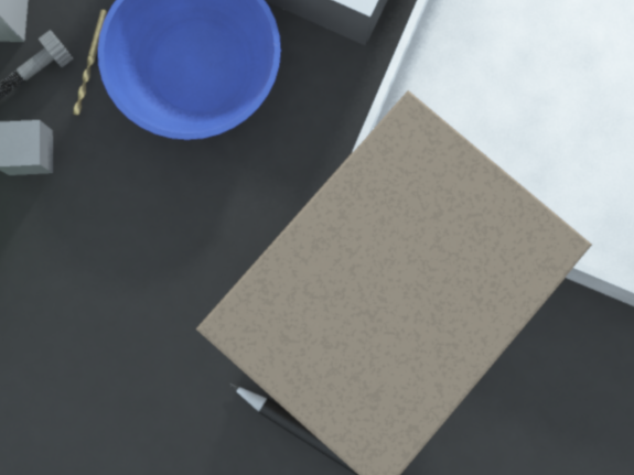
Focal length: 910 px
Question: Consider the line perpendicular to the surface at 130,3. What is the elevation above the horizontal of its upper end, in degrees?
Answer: about 18°

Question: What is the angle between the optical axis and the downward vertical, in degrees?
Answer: about 7°

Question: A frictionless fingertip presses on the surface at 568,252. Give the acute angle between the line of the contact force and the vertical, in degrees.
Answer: about 0°

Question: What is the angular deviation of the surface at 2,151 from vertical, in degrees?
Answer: about 90°

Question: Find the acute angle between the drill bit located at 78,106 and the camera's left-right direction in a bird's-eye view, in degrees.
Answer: about 77°

